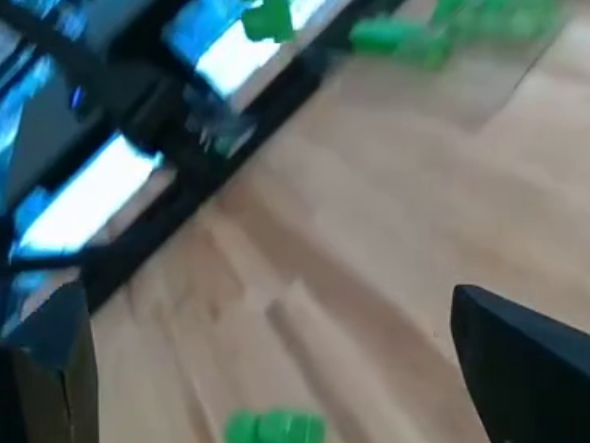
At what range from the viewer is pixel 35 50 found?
0.560 m

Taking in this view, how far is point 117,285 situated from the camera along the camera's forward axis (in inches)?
25.31

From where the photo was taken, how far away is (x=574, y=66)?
16.30 inches

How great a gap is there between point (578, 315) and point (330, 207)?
0.795ft

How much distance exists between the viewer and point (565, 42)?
1.431 ft

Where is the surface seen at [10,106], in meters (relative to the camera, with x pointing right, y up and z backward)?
(-1.542, 0.624, -2.780)

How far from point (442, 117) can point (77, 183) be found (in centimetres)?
75.7

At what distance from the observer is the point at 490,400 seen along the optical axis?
9.5 centimetres

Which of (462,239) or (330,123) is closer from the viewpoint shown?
(462,239)

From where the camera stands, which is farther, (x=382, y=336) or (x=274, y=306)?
(x=274, y=306)

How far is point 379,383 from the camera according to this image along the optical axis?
352 millimetres

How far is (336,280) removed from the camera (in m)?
0.432

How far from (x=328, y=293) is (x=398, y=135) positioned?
6.77 inches

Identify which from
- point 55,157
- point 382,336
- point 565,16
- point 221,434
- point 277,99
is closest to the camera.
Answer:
point 382,336

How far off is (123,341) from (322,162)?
291 millimetres

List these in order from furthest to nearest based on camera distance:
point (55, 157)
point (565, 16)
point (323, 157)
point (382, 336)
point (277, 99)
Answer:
point (55, 157)
point (277, 99)
point (323, 157)
point (565, 16)
point (382, 336)

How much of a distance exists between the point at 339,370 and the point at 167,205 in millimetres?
370

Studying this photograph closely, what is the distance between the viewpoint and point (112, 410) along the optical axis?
508 mm

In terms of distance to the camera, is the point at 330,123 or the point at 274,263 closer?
the point at 274,263

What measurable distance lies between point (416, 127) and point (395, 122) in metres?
0.030

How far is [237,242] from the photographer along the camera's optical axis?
55.0 cm

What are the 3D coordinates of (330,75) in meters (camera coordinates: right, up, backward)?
(0.043, 0.179, -0.639)

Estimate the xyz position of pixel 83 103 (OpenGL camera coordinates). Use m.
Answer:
(-0.417, 0.234, -1.017)
